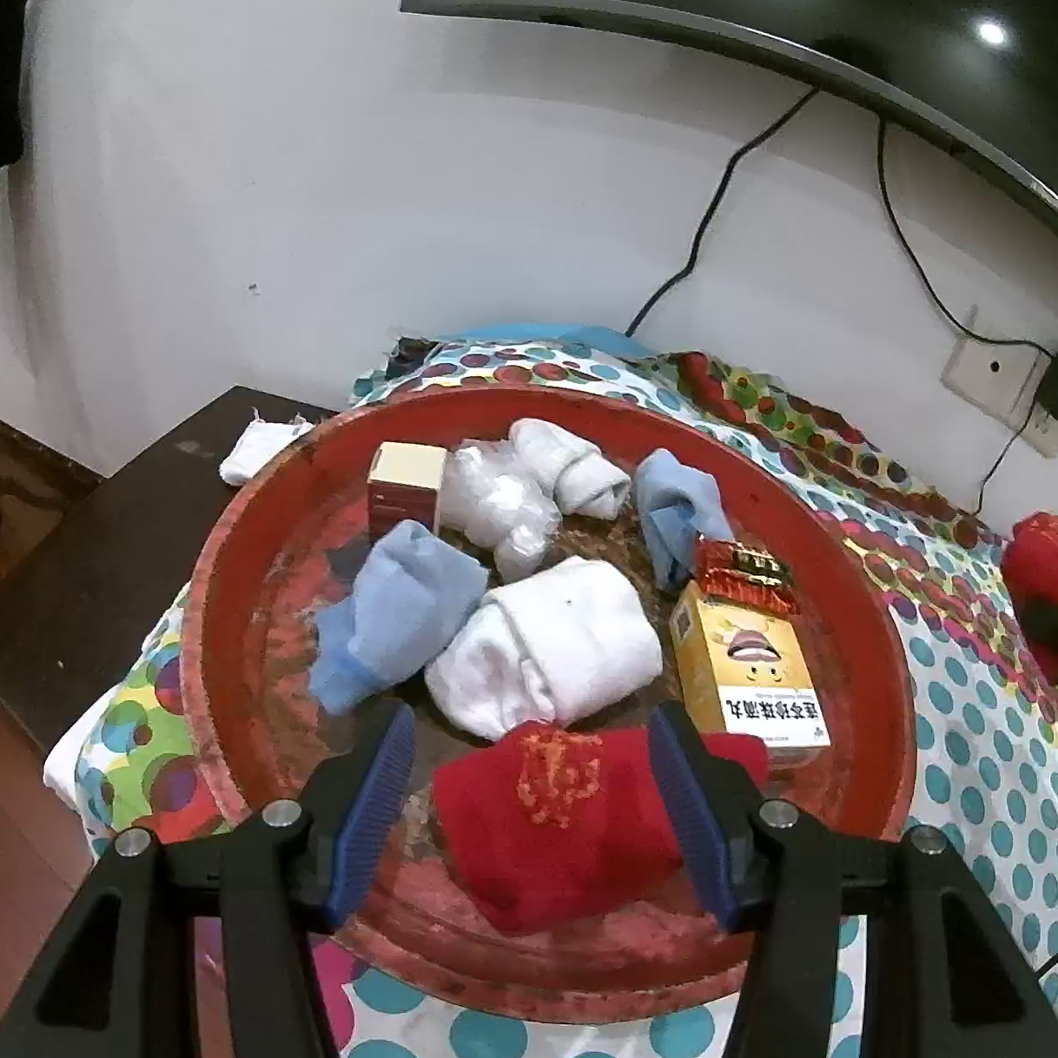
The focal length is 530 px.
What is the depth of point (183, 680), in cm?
14.8
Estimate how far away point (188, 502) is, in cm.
45.5
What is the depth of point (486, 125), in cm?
34.7
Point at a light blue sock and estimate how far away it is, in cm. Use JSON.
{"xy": [415, 591], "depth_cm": 17.2}
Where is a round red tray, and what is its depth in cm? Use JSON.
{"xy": [285, 548], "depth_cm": 24.1}
